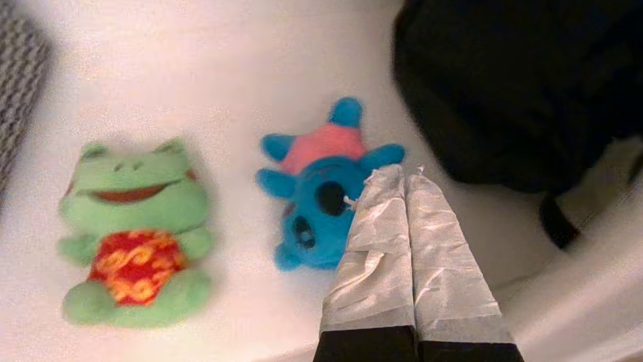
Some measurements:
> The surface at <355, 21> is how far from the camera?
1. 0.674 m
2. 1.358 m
1
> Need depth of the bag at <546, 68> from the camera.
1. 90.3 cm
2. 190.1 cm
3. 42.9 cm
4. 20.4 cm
3
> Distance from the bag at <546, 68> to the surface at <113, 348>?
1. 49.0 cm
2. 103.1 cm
1
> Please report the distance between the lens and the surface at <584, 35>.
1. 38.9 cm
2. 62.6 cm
1
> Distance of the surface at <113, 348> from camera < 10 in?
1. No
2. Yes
1
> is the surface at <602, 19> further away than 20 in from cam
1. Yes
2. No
2
